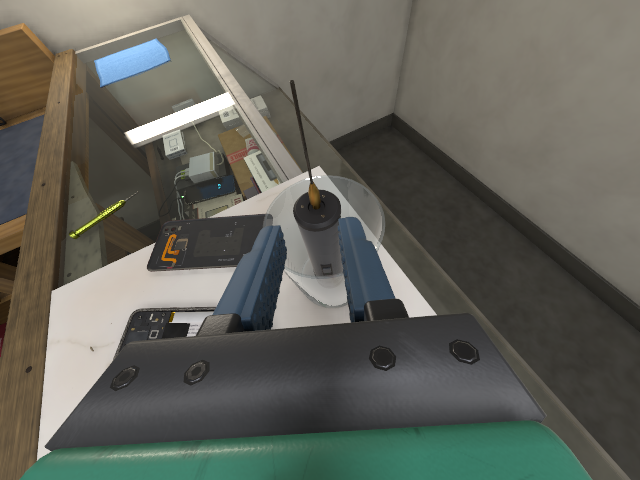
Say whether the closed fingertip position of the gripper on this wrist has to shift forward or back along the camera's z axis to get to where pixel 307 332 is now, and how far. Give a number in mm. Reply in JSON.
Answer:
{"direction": "back", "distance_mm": 72}

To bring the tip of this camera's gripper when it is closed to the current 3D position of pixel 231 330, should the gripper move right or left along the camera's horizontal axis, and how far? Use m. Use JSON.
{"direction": "left", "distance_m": 0.019}

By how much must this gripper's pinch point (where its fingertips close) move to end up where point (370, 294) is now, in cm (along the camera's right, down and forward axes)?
(1.9, 1.7, -5.4)

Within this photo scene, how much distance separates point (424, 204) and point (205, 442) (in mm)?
1366

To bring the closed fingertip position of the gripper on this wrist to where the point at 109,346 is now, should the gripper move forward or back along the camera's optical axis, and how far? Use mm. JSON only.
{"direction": "forward", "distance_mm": 127}

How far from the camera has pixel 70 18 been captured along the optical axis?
66.9cm

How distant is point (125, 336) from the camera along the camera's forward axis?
246 mm

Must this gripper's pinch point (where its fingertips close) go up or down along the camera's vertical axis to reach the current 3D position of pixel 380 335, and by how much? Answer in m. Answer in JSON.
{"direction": "down", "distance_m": 0.021}

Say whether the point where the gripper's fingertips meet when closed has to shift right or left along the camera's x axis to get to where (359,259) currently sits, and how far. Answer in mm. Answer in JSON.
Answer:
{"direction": "right", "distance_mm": 18}

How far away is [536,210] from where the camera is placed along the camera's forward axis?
101.4 centimetres

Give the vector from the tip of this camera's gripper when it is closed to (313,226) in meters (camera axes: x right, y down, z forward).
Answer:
(0.000, -0.007, 0.022)

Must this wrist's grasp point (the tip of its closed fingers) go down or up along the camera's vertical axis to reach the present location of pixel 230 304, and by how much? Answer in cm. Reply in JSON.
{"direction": "down", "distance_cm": 2.1}

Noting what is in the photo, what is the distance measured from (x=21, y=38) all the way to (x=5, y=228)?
1.754ft

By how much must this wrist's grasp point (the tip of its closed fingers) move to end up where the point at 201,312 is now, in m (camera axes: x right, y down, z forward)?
(-0.122, 0.079, 0.128)

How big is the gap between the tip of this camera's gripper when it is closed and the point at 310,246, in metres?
0.05

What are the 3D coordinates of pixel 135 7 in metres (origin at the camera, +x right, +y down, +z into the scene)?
(-0.559, -0.704, 0.710)

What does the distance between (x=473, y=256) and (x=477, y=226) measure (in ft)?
0.57

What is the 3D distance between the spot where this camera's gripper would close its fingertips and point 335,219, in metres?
0.03

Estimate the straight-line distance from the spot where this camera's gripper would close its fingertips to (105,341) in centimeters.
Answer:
28.3

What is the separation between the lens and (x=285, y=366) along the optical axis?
0.143 ft
